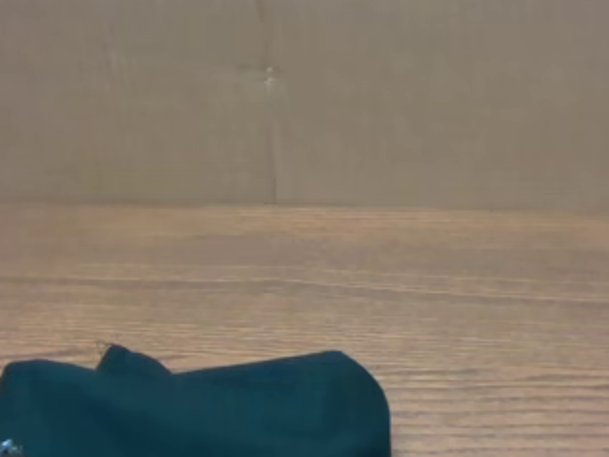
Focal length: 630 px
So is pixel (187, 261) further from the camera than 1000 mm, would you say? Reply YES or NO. NO.
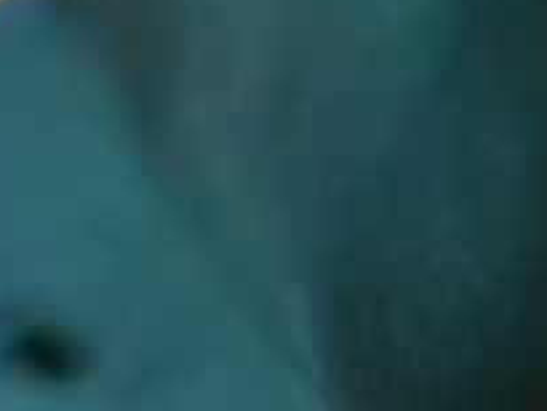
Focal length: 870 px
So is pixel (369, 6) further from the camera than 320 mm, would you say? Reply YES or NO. NO.
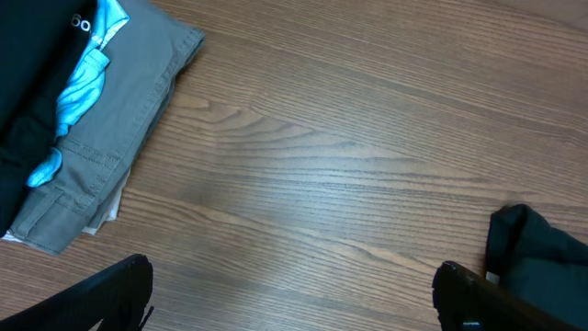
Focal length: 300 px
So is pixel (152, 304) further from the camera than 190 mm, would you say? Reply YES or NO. YES.
